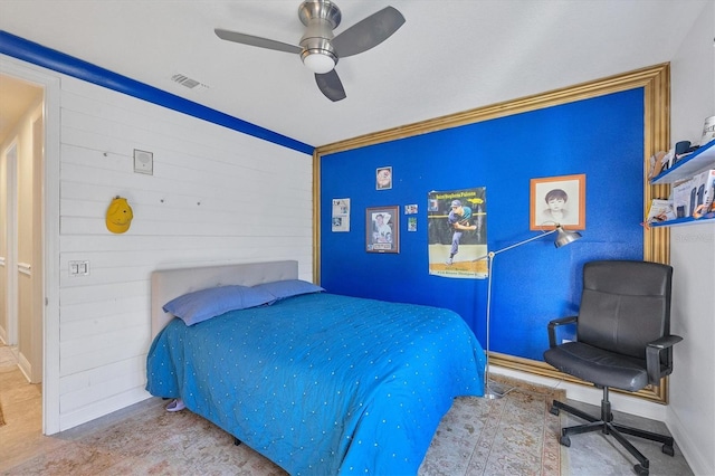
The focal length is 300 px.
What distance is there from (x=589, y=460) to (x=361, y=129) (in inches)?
136

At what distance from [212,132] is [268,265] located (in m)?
1.52

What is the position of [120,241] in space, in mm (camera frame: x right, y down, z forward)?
(-1912, 31, 2420)

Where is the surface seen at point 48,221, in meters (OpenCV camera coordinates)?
(-2.15, -0.11, 2.09)

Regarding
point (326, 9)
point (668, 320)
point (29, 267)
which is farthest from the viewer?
point (29, 267)

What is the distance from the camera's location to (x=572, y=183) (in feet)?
8.47

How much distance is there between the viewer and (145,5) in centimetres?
171

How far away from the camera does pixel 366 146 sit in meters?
3.81

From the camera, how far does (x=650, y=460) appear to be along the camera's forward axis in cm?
181

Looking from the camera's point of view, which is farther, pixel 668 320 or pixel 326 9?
pixel 668 320

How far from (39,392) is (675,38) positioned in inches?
220

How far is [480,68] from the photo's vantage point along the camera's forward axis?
2.29 m

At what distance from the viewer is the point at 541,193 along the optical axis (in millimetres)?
2715

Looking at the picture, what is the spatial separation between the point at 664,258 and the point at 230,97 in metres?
3.79

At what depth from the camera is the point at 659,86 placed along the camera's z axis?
2254mm

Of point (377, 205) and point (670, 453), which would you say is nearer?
point (670, 453)

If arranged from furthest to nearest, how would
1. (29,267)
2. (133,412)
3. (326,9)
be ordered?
(29,267)
(133,412)
(326,9)

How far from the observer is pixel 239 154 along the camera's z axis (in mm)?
3309

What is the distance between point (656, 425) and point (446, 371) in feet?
5.42

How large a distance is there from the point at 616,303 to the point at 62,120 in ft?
13.9

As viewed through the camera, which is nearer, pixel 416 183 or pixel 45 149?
pixel 45 149

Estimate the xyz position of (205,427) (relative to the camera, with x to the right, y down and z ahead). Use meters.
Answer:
(-1.10, 1.37, 2.17)

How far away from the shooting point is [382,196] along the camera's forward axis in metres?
3.69
